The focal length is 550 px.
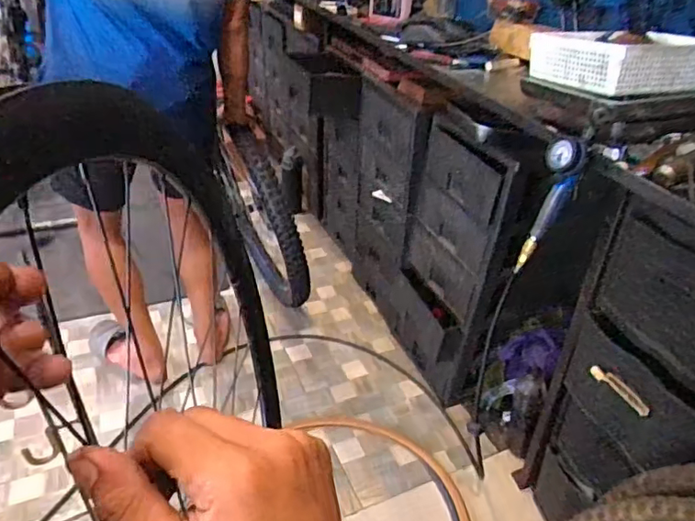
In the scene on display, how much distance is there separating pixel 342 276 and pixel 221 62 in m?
0.96

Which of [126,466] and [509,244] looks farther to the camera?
[509,244]

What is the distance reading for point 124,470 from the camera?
0.25m

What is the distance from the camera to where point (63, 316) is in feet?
5.93

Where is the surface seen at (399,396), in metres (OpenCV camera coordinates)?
(0.154, 0.397, 1.608)

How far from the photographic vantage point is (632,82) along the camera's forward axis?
92.6 cm

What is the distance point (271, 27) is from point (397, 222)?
139.2 centimetres

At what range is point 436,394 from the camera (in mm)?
1611

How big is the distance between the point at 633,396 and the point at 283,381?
1019mm

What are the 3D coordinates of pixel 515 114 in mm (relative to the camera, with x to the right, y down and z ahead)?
(353, -307, 1140)

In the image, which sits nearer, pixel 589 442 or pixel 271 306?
pixel 589 442

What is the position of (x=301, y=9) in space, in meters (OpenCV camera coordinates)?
(-0.171, -0.952, 2.121)

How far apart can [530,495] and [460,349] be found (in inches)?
15.70

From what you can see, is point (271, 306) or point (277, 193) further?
point (271, 306)

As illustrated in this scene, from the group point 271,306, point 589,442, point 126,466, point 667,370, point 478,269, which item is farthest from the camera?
point 271,306

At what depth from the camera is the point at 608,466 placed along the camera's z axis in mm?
1039

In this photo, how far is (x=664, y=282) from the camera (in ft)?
2.82

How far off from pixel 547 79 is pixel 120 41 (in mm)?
838

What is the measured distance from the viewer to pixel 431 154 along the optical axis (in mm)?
1465

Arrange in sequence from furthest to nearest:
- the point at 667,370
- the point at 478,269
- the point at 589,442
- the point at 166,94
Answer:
the point at 478,269, the point at 166,94, the point at 589,442, the point at 667,370

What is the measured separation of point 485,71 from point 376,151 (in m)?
0.44

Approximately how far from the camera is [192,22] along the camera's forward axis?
1.17 metres

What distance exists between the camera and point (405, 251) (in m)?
1.69
